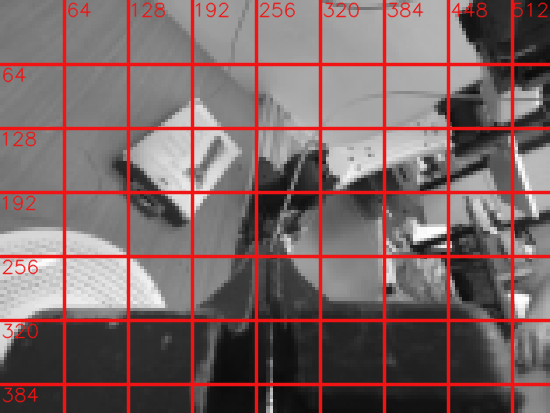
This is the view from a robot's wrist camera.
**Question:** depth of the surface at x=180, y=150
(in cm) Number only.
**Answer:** 46.7

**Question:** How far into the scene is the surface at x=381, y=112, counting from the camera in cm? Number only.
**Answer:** 82.3

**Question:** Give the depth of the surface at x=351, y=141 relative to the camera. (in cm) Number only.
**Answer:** 89.9

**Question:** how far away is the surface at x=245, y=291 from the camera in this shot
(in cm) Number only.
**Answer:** 9.0

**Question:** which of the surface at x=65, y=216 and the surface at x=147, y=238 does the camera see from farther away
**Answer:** surface at x=147, y=238

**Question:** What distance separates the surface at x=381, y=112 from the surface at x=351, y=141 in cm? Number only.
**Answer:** 11.2

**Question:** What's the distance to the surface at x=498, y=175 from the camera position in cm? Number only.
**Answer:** 106.0

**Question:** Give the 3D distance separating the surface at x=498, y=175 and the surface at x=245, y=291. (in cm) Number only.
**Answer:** 121.2

